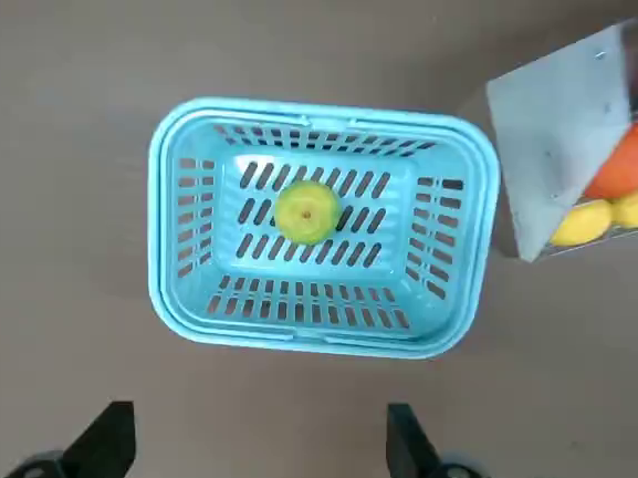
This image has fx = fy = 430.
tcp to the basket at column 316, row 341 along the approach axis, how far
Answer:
272 mm
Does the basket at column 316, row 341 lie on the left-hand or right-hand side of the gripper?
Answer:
Right
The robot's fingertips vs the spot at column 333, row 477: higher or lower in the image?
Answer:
Higher
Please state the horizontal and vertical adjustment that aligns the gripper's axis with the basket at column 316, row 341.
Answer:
Right by 35 mm / down by 55 mm
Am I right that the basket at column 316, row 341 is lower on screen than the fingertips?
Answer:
No
